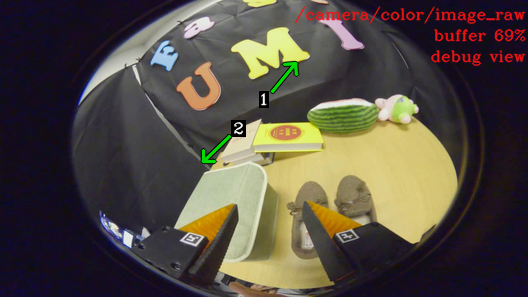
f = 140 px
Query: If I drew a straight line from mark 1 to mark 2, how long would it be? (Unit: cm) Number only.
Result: 110
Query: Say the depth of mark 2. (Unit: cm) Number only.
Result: 111
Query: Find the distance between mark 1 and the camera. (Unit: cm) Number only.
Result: 56
